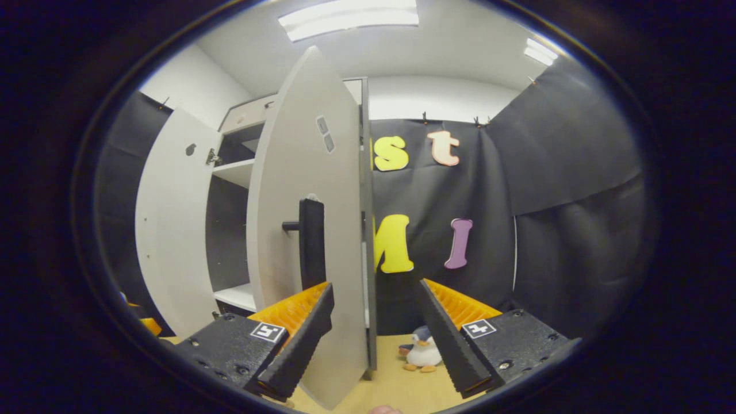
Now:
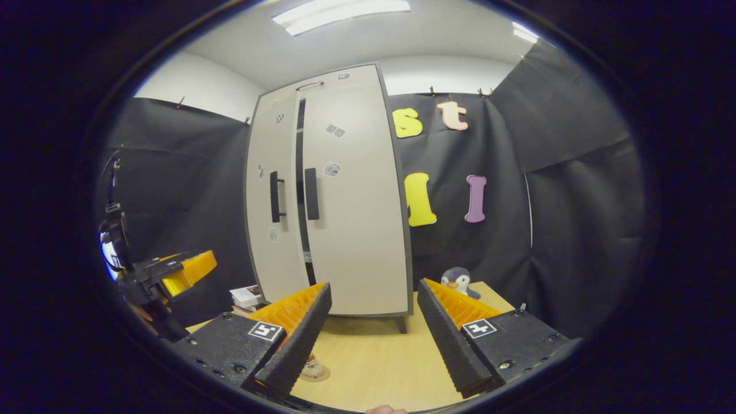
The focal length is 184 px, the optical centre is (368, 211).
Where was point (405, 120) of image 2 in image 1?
[390, 150]
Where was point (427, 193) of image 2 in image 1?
[405, 238]
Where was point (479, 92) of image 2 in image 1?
[476, 121]
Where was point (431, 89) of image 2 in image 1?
[424, 116]
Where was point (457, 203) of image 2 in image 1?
[438, 249]
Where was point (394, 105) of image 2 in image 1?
[380, 131]
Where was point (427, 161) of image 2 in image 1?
[409, 200]
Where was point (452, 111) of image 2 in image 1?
[443, 142]
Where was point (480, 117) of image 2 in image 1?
[474, 151]
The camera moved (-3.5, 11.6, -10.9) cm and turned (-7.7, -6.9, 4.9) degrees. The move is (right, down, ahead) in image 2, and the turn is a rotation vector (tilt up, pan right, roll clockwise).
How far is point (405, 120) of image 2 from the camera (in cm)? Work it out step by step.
In image 1: (390, 150)
Lens distortion: too large to triangulate
Depth by eye ≈ 103.4 cm
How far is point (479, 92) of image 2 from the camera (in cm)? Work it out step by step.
In image 1: (476, 121)
Lens distortion: too large to triangulate
Depth by eye ≈ 90.0 cm
